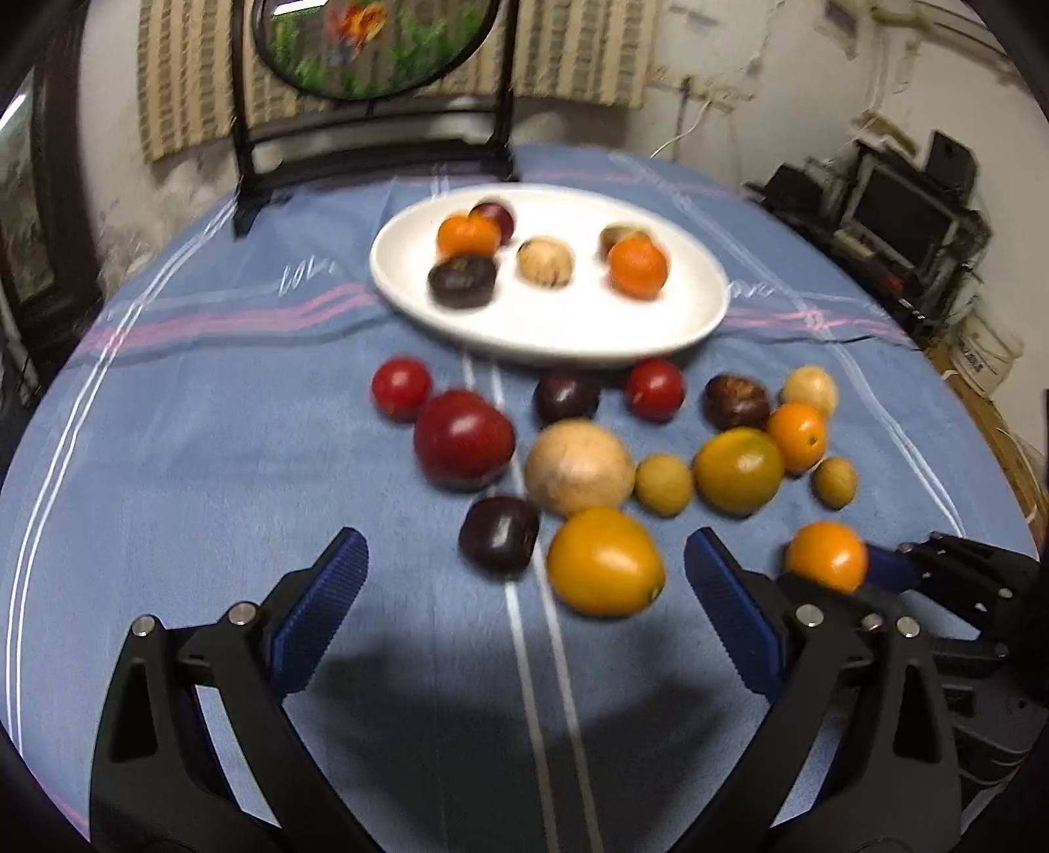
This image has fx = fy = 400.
How wide is the dark plum, for grasping purposes in inches?

1.0 in

How far off is the blue cloth from whoever took this picture in inches?

6.0 in

What is the distance between the camera and the yellow-orange fruit in inches?

4.7 in

I want to know how far the yellow-orange fruit at column 605, row 561 is from the blue cloth at column 197, row 473. [inches]

7.7 in

